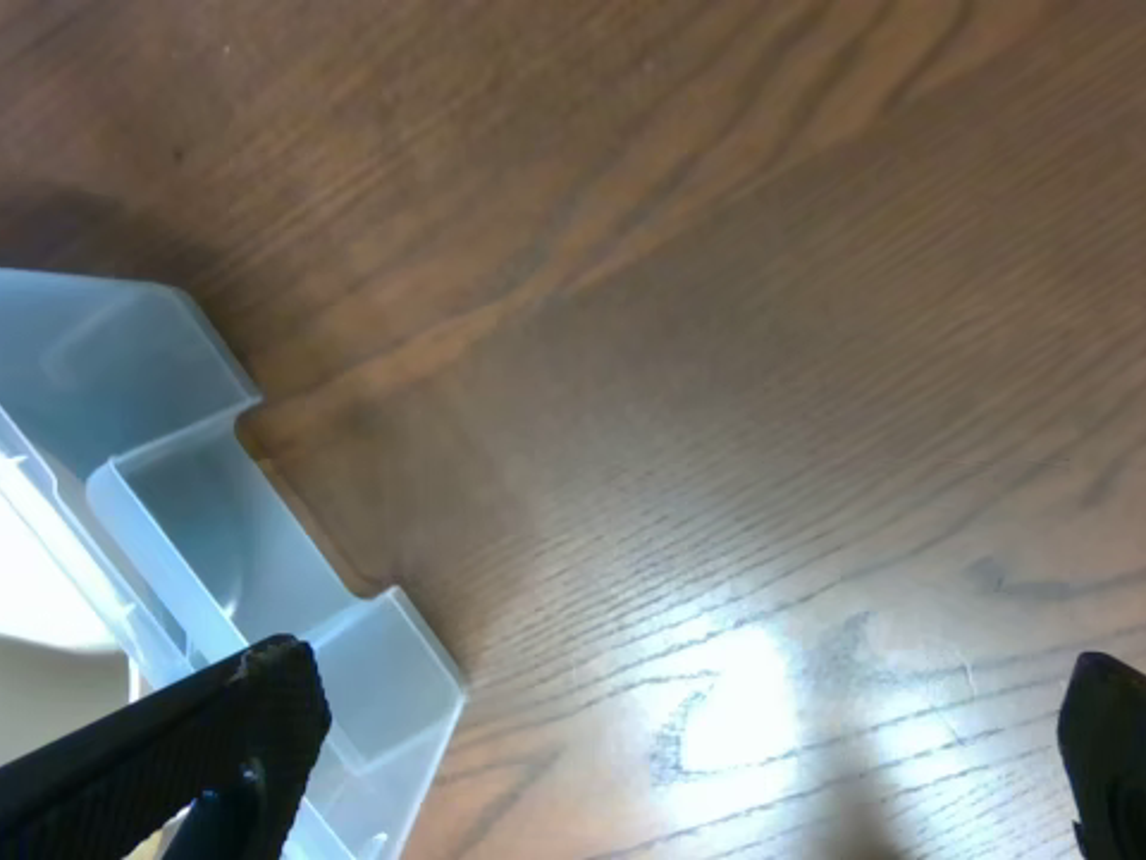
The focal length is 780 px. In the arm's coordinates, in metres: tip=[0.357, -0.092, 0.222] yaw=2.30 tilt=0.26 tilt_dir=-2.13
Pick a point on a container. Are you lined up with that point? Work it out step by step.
Container: at (91, 392)
Going straight down, the gripper lands at: (725, 409)
Error right in the image ~ -0.222 m
Error up in the image ~ 0.014 m
Image right, in the arm's axes = (cos(yaw), sin(yaw)) = (cos(2.30), sin(2.30)) = (-0.666, 0.746)
Image up, in the arm's axes = (-sin(yaw), cos(yaw)) = (-0.746, -0.666)
Move = error right * image right + error up * image up = -0.222 * (-0.666, 0.746) + 0.014 * (-0.746, -0.666) = (0.137, -0.175) m
Target = tip + move = (0.357, -0.092) + (0.137, -0.175) = (0.494, -0.267) m
Distance to move = sqrt(0.137**2 + (-0.175)**2) = 0.222 m
Lined up (within 0.02 m)? 0.222 >= 0.02, so no
